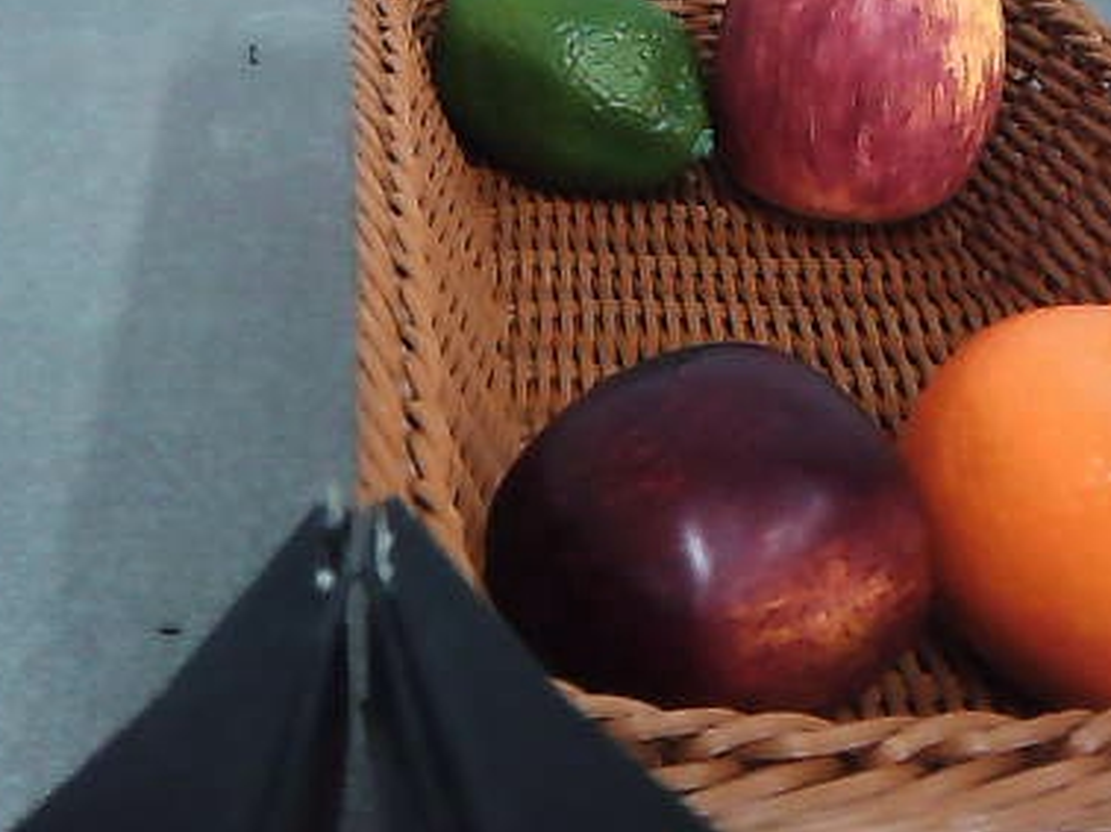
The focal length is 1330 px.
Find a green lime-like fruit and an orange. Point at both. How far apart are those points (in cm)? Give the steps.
Green lime-like fruit: at (571, 83), depth ≈ 34.6 cm
Orange: at (1086, 451), depth ≈ 21.1 cm
Difference in the image plane ≈ 9.4 cm
Depth difference = 34.6 - 21.1 = 13.5 cm
Distance = √(difference in the image plane² + depth difference²) = √(9.4² + 13.5²) = 16.5 cm
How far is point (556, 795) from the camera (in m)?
0.08
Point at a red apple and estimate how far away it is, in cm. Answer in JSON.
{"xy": [856, 74], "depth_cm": 32.5}
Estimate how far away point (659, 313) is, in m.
0.33
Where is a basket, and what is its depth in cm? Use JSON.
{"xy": [504, 295], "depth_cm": 33.2}
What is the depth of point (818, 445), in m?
0.21
